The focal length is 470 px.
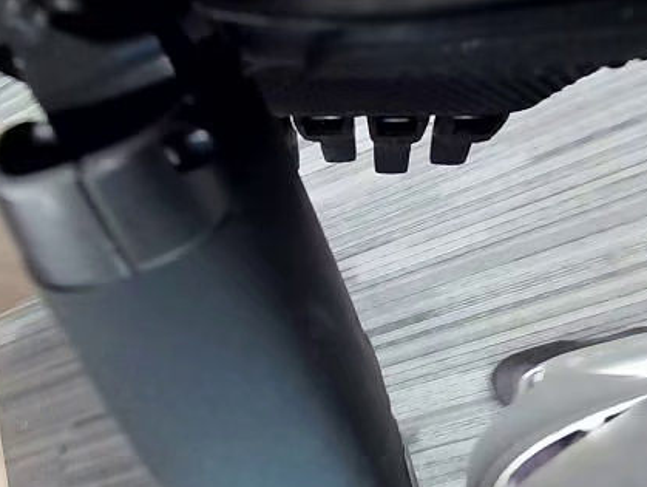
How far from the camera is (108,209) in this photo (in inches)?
1.89

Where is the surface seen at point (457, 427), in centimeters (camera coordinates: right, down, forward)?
(16.4, 22.5, 56.6)

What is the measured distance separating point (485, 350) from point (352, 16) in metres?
0.572

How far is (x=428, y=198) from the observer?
61.0 cm

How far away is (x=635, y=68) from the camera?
0.547 meters

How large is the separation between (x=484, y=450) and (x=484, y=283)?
439mm

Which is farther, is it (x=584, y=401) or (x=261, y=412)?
(x=584, y=401)

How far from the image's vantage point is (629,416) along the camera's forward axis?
4.83 inches

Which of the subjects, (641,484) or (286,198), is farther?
(641,484)

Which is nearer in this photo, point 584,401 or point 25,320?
point 584,401

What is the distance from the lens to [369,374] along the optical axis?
0.070 meters

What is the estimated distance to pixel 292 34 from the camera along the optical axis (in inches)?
2.03

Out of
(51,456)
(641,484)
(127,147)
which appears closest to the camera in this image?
(127,147)

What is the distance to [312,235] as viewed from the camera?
0.063 meters

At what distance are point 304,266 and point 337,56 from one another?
26 mm

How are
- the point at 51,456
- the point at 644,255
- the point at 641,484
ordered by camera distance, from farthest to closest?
the point at 51,456
the point at 644,255
the point at 641,484

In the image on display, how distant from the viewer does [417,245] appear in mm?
607

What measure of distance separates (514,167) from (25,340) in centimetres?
82.4

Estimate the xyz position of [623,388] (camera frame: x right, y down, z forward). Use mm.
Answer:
(91, 44, 139)

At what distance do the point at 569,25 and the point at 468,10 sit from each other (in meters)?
0.012

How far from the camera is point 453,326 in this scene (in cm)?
58.0

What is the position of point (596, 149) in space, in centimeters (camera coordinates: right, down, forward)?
(33.0, -11.3, 55.0)

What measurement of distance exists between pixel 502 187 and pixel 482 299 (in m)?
0.143
